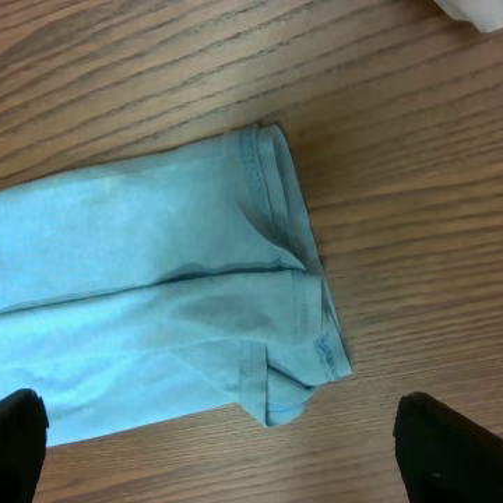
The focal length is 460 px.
left shift needed to align gripper with the blue fabric near 113,287?
Yes.

How far forward of the tool tip is the blue fabric near 113,287, along the tool axis? Answer in a sentence.
Counting only the direction the gripper points, the blue fabric near 113,287 is ahead of the jaw tips by 6 in.

